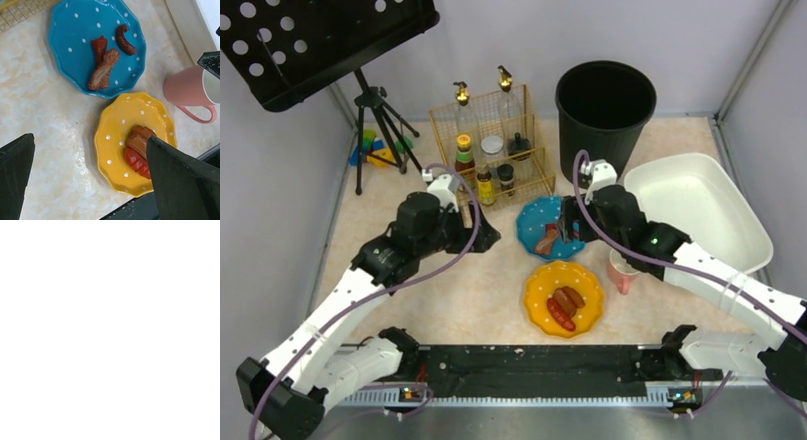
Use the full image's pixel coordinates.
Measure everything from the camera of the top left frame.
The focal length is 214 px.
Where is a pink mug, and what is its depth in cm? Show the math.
Position in the image: (191, 89)
Edge pixels: (172, 75), (214, 105)
Size in the image = √((214 - 172)² + (105 - 75)²) = 52 px
Actual size ≈ 10.2 cm
Distance from the camera = focal length · actual size / size in the image = 214 · 10.2 / 52 = 42.0 cm
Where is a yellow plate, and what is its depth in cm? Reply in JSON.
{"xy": [113, 143], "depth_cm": 39.1}
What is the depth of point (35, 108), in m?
0.34
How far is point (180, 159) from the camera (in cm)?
9.9
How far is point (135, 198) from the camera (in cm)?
41.9
